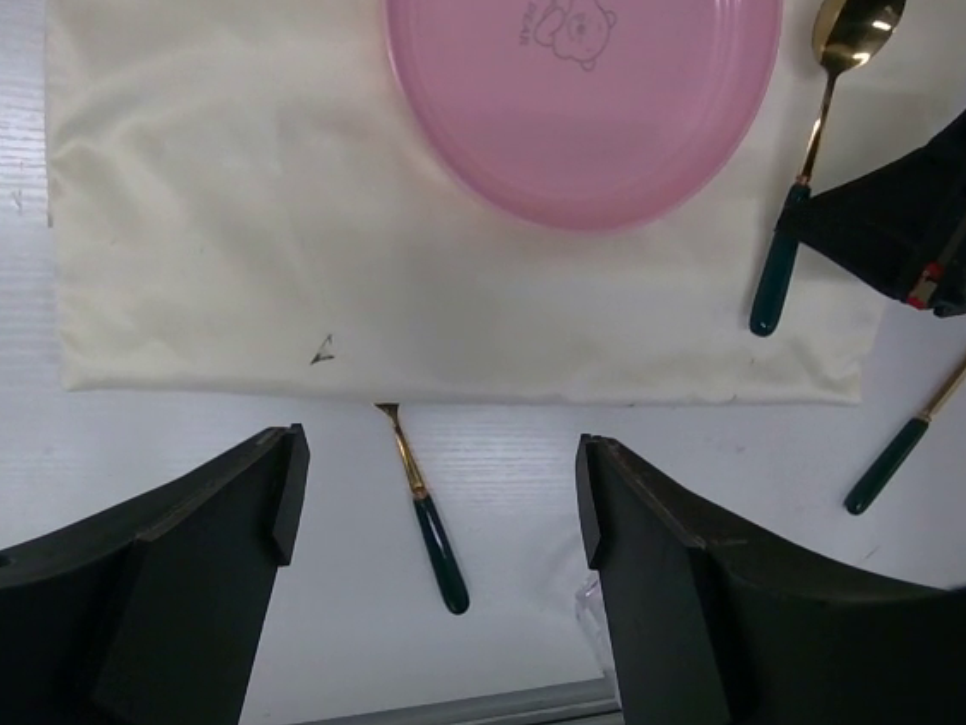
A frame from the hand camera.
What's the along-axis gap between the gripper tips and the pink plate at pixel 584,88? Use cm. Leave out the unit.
23.7

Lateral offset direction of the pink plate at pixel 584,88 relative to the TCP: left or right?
right

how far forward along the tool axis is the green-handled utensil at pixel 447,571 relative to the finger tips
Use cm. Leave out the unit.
7.4

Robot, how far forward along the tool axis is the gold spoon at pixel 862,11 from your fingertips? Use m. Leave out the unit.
0.267

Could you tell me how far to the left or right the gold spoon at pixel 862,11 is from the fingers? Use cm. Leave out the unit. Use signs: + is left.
-20.1

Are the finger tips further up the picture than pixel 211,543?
yes

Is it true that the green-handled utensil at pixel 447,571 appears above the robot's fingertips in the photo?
no

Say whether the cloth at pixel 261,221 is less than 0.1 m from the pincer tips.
no

